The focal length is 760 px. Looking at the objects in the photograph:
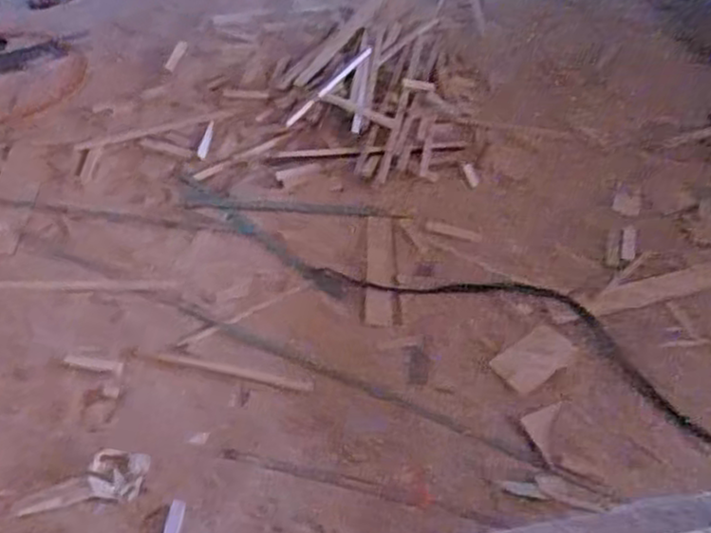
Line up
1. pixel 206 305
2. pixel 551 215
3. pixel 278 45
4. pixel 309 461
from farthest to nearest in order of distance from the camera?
pixel 278 45, pixel 551 215, pixel 206 305, pixel 309 461

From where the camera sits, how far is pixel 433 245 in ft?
5.572

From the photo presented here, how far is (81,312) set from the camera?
1.598 m

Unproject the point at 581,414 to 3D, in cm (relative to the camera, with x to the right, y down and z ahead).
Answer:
(42.8, 28.2, 146.6)

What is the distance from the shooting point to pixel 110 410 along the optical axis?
1.466m

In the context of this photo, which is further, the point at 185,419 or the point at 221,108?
the point at 221,108

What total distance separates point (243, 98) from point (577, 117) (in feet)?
2.737

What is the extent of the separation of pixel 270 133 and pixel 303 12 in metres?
0.457

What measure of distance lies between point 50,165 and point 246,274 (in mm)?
600

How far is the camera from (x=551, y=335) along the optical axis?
1586mm

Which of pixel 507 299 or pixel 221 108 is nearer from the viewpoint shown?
pixel 507 299

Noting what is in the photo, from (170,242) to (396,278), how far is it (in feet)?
1.678

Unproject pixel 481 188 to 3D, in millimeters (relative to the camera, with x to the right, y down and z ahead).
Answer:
(292, -182, 1782)

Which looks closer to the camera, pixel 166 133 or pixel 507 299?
pixel 507 299

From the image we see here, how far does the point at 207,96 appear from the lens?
1.909 metres

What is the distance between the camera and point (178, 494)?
1.359 metres

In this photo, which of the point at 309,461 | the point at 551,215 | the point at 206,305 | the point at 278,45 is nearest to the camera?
the point at 309,461

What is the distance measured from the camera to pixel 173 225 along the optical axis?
1724 millimetres

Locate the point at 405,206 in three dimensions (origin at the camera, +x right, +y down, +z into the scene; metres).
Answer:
(0.115, -0.138, 1.749)

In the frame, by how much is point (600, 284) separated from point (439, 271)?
343 mm

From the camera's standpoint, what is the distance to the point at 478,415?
1.453 metres

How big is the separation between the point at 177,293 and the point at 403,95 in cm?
74.1

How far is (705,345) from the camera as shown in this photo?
60.13 inches
